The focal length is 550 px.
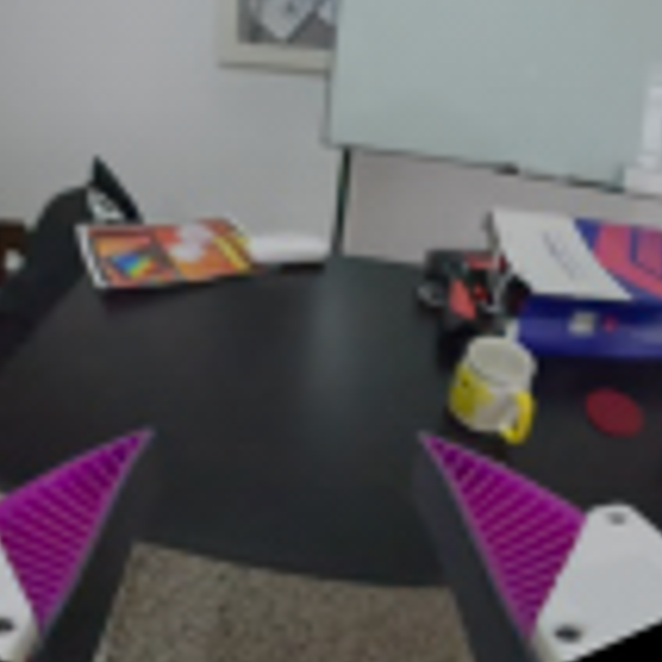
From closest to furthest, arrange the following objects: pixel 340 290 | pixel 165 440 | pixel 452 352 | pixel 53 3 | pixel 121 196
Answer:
pixel 165 440 < pixel 452 352 < pixel 340 290 < pixel 121 196 < pixel 53 3

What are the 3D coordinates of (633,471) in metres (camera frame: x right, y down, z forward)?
(0.376, 0.190, 0.589)

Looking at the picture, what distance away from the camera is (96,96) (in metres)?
1.544

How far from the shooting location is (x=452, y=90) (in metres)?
1.061

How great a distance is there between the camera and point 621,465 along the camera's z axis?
1.961ft

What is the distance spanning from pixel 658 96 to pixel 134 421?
1243mm

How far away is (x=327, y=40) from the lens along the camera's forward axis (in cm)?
138.6

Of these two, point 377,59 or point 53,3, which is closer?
point 377,59

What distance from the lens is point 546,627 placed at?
0.076m

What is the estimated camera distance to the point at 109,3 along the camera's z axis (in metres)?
1.357

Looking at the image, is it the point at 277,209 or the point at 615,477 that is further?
the point at 277,209

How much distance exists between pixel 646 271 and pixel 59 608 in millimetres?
946

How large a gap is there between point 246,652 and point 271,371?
818mm

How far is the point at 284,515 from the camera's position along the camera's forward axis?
519 millimetres

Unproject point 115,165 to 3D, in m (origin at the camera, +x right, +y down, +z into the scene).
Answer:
(-0.728, -0.544, 1.683)

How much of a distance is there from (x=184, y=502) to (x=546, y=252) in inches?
26.38

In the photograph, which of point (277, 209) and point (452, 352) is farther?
point (277, 209)

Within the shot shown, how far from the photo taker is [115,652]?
101.7 centimetres

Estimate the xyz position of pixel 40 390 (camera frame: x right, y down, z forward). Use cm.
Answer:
(-34.7, 8.4, 59.6)

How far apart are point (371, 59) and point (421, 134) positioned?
7.66 inches

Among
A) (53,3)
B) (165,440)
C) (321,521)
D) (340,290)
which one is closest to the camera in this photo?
(321,521)

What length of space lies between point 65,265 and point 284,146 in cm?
84.3

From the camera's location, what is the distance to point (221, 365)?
68.6 cm
